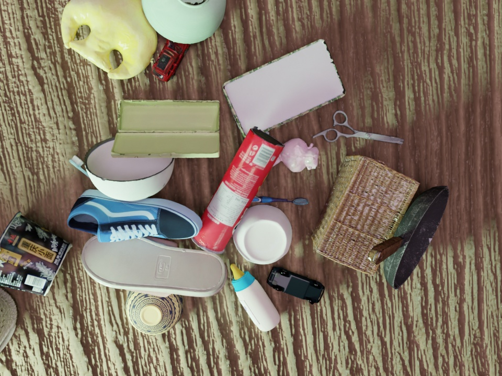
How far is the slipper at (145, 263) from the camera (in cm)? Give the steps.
Opposite edges: (80, 254), (225, 280)
True size parallel to the image plane ≈ 27.3 cm
Size in the image = sqrt((225 - 80)^2 + (280 - 254)^2) = 147 px
Focal length ≈ 480 px
Distance = focal length * true size / size in the image = 480 * 27.3 / 147 = 89.1 cm
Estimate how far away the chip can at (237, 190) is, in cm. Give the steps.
Opposite edges: (268, 134), (202, 248)
True size parallel to the image plane ≈ 23.8 cm
Size in the image = sqrt((268 - 202)^2 + (248 - 134)^2) = 132 px
Distance = focal length * true size / size in the image = 480 * 23.8 / 132 = 86.5 cm
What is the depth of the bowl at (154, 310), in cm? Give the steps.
Opposite edges: (125, 311), (182, 311)
True size parallel to the image plane ≈ 10.9 cm
Size in the image = 182 - 125 = 57 px
Distance = focal length * true size / size in the image = 480 * 10.9 / 57 = 91.8 cm
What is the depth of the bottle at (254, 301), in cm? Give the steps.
Opposite edges: (230, 263), (273, 328)
True size parallel to the image plane ≈ 15.0 cm
Size in the image = sqrt((273 - 230)^2 + (328 - 263)^2) = 78 px
Distance = focal length * true size / size in the image = 480 * 15.0 / 78 = 92.3 cm
